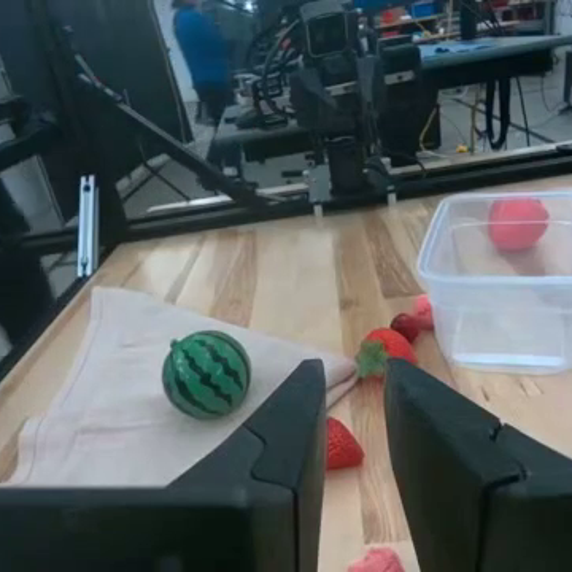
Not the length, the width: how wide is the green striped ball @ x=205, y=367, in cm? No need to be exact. 6 cm
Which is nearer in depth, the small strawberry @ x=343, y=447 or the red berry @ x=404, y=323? The small strawberry
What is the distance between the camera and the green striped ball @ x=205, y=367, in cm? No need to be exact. 35 cm
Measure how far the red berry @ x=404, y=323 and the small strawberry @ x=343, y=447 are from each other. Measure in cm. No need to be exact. 14 cm
